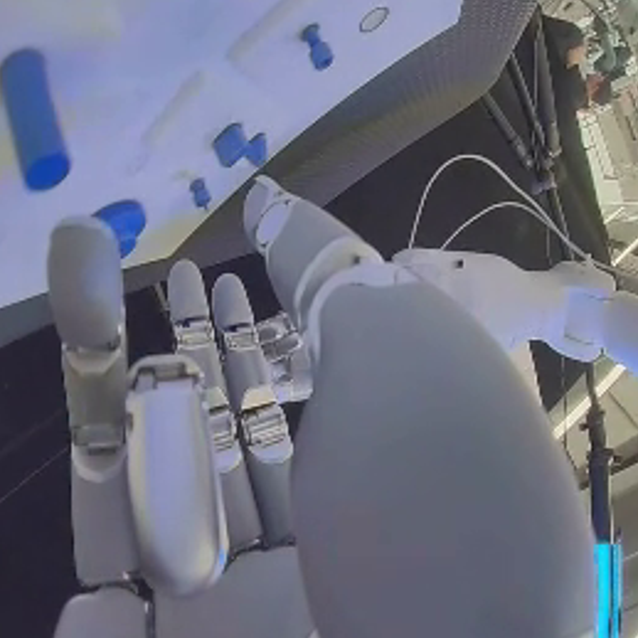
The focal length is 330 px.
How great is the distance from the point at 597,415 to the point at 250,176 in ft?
2.438

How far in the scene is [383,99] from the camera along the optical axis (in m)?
0.349

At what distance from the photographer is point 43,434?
58.0cm

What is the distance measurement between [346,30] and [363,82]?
0.098 metres

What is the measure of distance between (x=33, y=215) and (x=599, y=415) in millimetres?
875

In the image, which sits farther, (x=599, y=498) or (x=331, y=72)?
(x=599, y=498)

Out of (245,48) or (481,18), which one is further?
(481,18)

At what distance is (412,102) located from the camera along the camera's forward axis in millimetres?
408

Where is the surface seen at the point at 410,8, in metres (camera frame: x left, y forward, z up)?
(-0.064, 0.196, 0.180)

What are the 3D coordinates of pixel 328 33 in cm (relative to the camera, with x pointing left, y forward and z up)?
(-0.5, 18.1, 14.4)

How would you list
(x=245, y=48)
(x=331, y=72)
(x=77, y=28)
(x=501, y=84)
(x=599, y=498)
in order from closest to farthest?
1. (x=77, y=28)
2. (x=245, y=48)
3. (x=331, y=72)
4. (x=599, y=498)
5. (x=501, y=84)

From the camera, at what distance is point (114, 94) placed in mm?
129

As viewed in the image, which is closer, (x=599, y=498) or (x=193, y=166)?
(x=193, y=166)

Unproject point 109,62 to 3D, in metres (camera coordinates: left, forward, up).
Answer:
(0.089, 0.111, 0.089)

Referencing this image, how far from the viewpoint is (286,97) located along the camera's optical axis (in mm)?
232

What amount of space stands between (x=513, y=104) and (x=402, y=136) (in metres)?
0.326

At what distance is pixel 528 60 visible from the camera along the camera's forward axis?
1.807 feet

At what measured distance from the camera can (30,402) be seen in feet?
1.890

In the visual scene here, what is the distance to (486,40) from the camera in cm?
31.2

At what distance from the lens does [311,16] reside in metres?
0.158

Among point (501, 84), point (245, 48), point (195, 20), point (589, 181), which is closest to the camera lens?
point (195, 20)

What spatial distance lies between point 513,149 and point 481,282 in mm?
428

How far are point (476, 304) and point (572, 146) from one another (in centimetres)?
134.8
